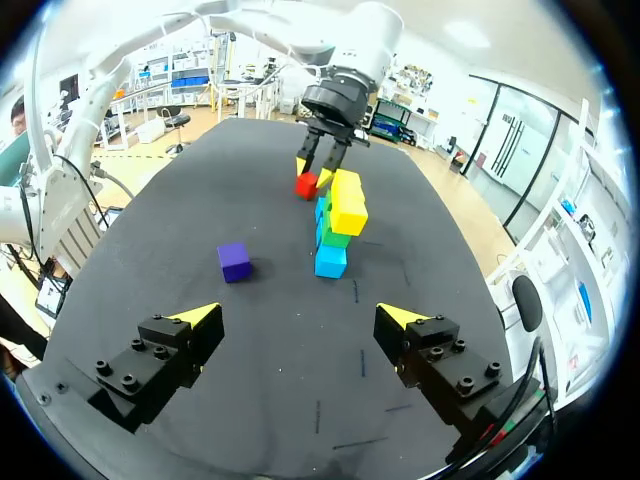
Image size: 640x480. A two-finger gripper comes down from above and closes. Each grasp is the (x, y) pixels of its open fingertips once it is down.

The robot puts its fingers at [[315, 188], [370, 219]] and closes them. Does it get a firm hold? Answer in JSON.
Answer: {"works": true}

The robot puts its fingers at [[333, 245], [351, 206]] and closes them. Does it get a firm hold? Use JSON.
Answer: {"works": false, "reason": "finger_hits_object"}

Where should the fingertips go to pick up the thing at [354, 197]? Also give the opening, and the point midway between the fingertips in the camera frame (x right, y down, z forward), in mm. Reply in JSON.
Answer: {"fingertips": [[311, 199], [371, 213]], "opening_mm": 77, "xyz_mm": [44, -33, 255]}

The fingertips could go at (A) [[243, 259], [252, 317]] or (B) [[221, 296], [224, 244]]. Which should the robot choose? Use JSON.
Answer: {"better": "B", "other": "finger_hits_object"}

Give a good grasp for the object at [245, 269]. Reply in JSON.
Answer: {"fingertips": [[212, 271], [256, 261]]}

